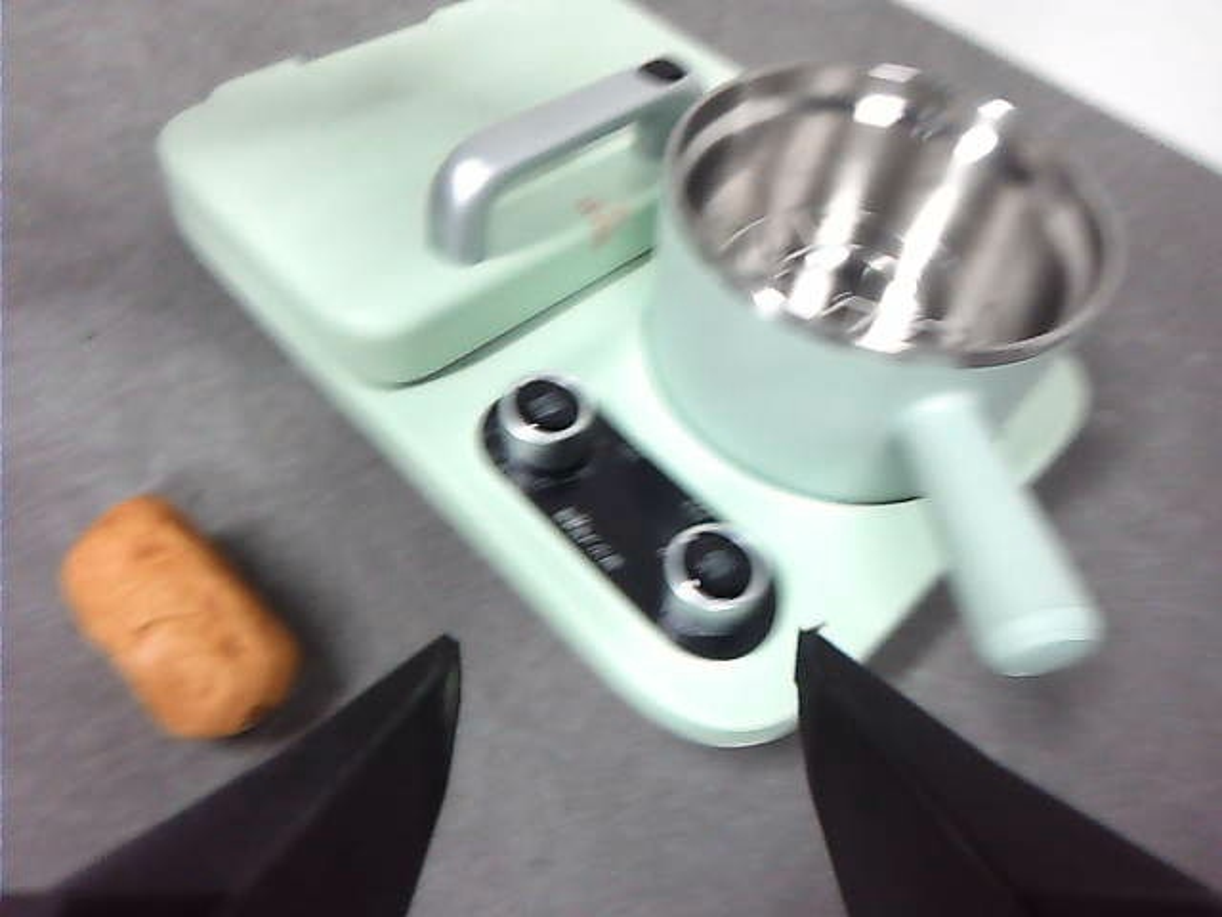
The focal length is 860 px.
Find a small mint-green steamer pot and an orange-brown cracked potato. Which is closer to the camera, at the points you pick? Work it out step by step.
Small mint-green steamer pot: at (869, 287), depth: about 36.2 cm
Orange-brown cracked potato: at (178, 616), depth: about 28.5 cm
Depths: 28.5 < 36.2
Closer: orange-brown cracked potato
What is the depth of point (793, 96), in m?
0.33
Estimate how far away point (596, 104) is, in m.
0.33
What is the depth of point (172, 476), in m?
0.37
